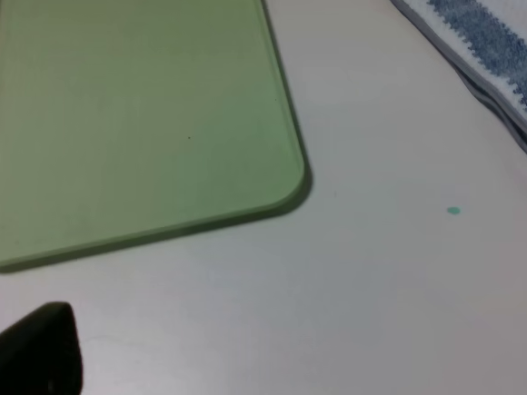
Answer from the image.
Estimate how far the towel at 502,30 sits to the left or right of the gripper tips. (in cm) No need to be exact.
right by 18
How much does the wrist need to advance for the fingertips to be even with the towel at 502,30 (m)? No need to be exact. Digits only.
0.40
